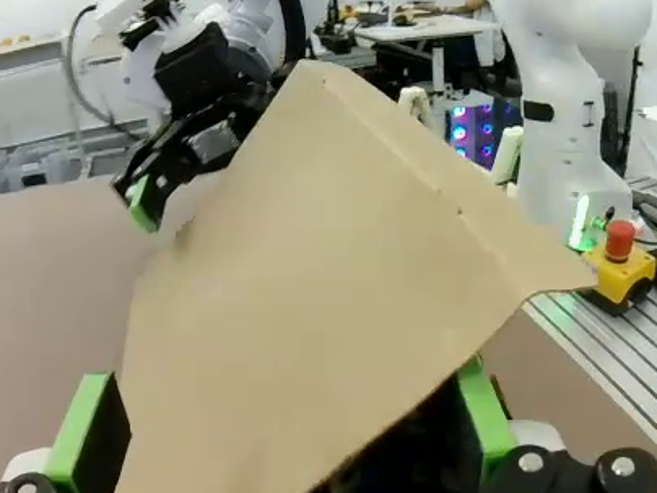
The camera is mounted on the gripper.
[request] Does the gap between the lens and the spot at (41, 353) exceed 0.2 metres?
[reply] Yes
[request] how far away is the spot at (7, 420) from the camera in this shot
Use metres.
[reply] 0.368 metres
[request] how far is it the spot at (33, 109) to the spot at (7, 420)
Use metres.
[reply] 3.298 metres
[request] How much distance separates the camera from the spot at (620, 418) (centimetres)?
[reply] 35.2 centimetres
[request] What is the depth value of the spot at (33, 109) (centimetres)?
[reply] 314.1 centimetres
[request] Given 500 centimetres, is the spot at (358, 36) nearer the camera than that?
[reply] Yes
